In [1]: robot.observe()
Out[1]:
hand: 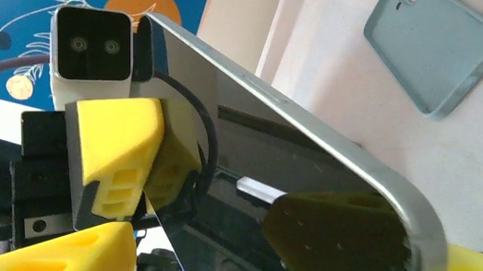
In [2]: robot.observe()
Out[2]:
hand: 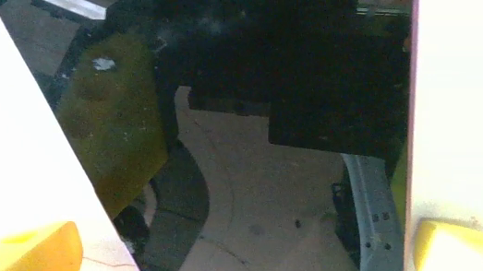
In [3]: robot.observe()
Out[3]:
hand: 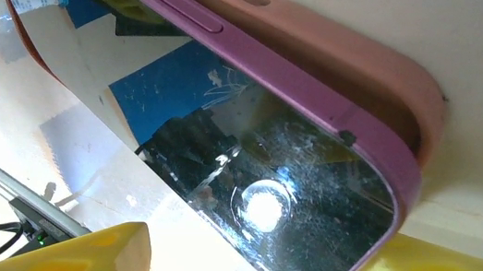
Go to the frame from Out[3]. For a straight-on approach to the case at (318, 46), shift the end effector 1.3 cm to the right and 5.2 cm up.
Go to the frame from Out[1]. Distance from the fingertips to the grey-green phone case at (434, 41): 25.3 cm.
